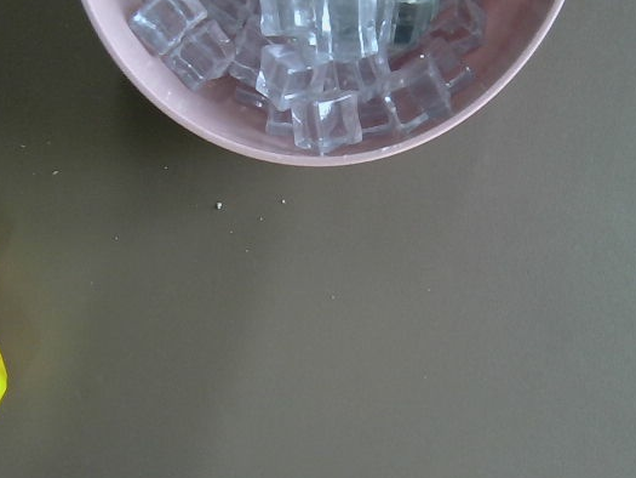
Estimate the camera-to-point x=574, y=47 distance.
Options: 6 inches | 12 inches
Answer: 12 inches
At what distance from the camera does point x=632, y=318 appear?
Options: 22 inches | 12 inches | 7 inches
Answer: 12 inches
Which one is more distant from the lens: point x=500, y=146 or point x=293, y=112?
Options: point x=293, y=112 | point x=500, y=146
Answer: point x=500, y=146
